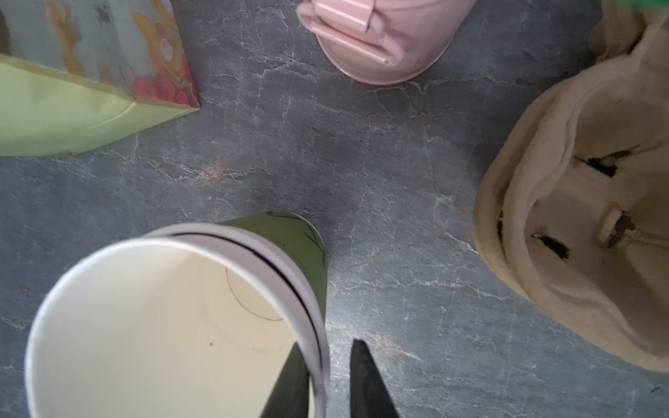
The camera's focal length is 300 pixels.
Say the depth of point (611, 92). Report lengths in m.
Its depth is about 0.126 m.
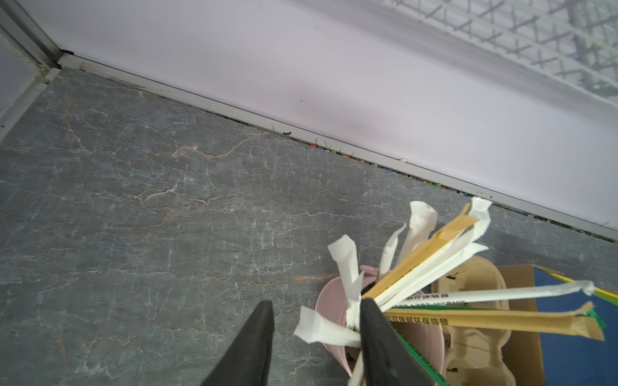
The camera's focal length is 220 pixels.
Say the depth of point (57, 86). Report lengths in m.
Its depth is about 0.311 m.
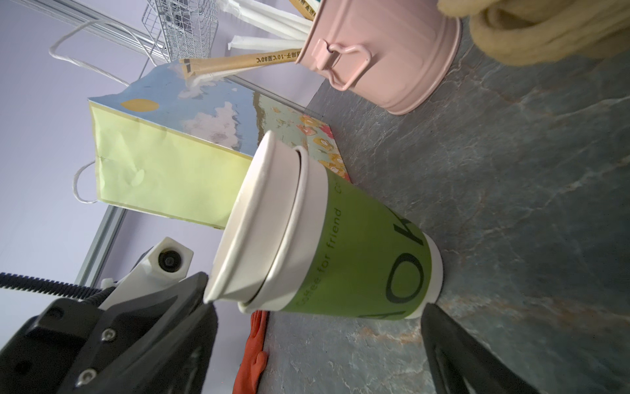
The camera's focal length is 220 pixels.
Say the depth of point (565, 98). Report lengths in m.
Its depth is about 0.108 m.
